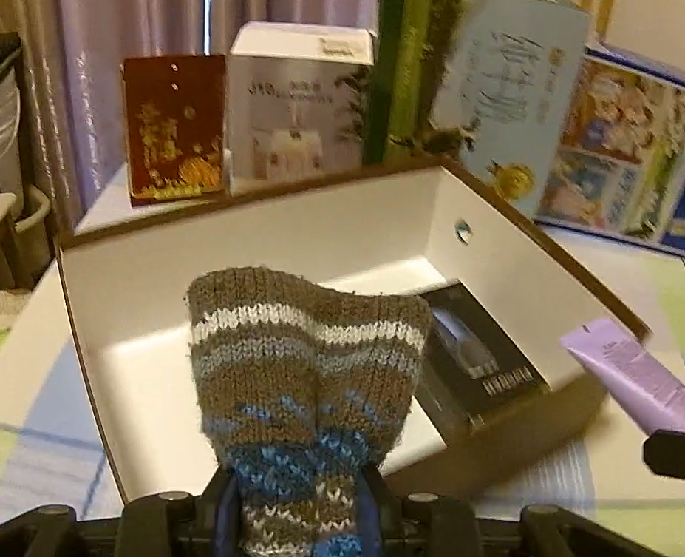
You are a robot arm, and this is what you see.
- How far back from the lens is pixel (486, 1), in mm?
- 444 mm
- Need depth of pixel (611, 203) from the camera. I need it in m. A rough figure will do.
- 0.61 m
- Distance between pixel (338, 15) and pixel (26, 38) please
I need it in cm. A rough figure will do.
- 86 cm
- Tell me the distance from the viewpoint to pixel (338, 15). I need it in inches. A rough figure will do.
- 52 in
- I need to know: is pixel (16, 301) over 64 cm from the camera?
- yep
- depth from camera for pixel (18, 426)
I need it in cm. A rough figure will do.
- 35 cm
